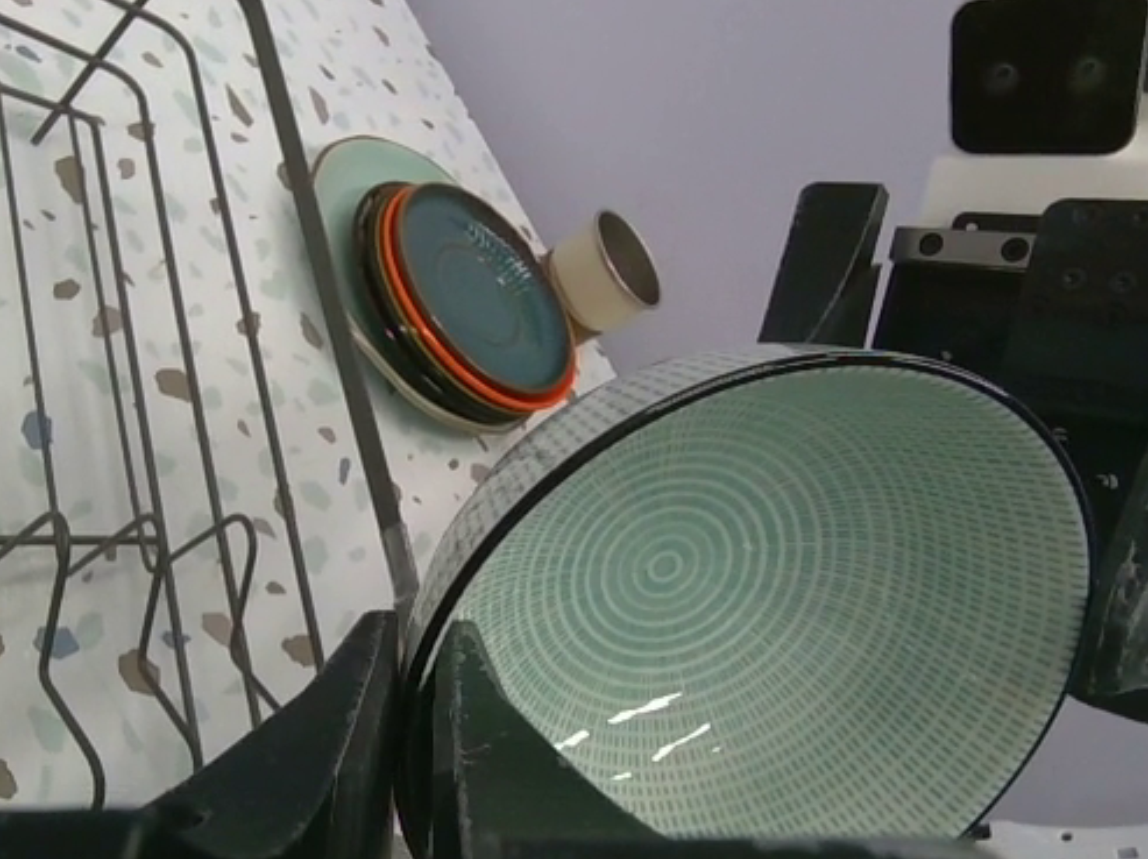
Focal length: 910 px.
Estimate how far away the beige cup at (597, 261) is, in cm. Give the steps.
Real size ≈ 7.1 cm
Endpoints: (582, 228), (626, 323)
Apparent size = √((626 − 582)² + (323 − 228)²) = 105 px
Depth = focal length × real size / apparent size = 910 × 7.1 / 105 = 61.5 cm
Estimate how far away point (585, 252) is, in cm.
60.3
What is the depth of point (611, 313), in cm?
61.8
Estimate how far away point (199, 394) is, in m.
0.40
